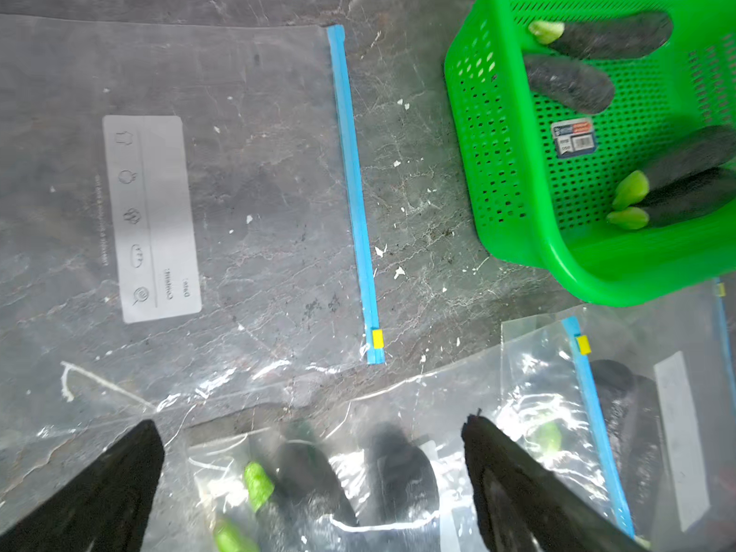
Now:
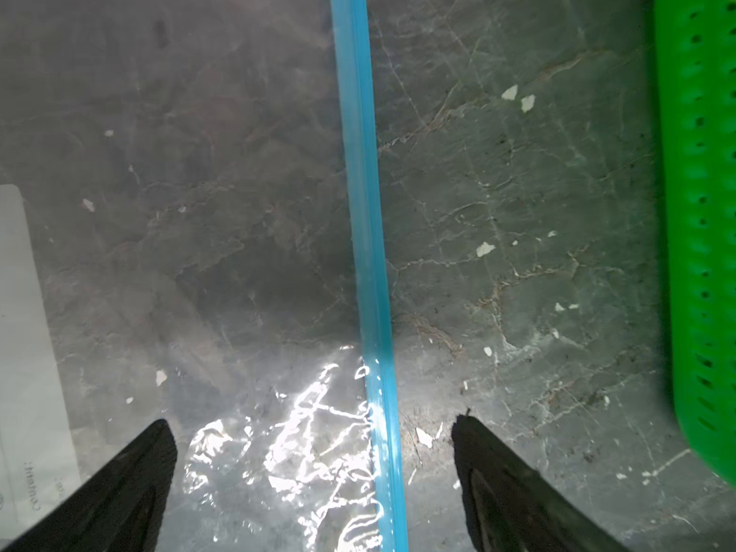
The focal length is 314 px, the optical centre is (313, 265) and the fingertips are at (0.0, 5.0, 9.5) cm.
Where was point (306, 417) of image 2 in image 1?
[323, 241]
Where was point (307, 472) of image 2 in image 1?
[325, 271]
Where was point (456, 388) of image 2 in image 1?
[390, 227]
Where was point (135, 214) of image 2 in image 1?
[241, 136]
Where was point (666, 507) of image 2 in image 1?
[484, 286]
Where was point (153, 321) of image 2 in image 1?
[246, 189]
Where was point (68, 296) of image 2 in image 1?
[201, 174]
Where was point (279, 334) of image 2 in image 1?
[309, 198]
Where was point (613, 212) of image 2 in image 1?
[444, 152]
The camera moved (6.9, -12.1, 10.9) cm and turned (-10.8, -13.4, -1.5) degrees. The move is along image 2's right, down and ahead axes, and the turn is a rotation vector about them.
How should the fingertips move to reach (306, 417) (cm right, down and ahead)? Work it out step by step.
Match in image 1: (323, 241)
Lens distortion: small
With the camera's turn undone = (323, 241) rotated by (10.8, 13.4, 1.5) degrees = (402, 179)
Disparity in y = 179 − 417 = -238 px
Pixels from centre = 179 − 265 = -86 px
Depth = (focal length × move down − pixels from centre × move ahead) / disparity = (314 × (-12.1) − (-86) × 10.9) / (-238) = (-3799.4 − (-937.4)) / (-238) = -2862 / (-238) = 12.0 cm
Right of the camera ≈ -0.3 cm
Down from the camera ≈ 5.5 cm
Offset = (right, down, depth) − fingertips = (-0.3, 5.5, 12.0) − (0.0, 5.0, 9.5) = (-0.3, 0.5, 2.5) cm
Between the fingers? no
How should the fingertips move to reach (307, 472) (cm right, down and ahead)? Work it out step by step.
Match in image 1: (325, 271)
Lens distortion: small
With the camera's turn undone = (325, 271) rotated by (10.8, 13.4, 1.5) degrees = (402, 211)
Disparity in y = 211 − 472 = -261 px
Pixels from centre = 211 − 265 = -54 px
Depth = (focal length × move down − pixels from centre × move ahead) / disparity = (314 × (-12.1) − (-54) × 10.9) / (-261) = (-3799.4 − (-588.6)) / (-261) = -3210.8 / (-261) = 12.3 cm
Right of the camera ≈ -0.3 cm
Down from the camera ≈ 7.6 cm
Offset = (right, down, depth) − fingertips = (-0.3, 7.6, 12.3) − (0.0, 5.0, 9.5) = (-0.3, 2.6, 2.8) cm
Between the fingers? no
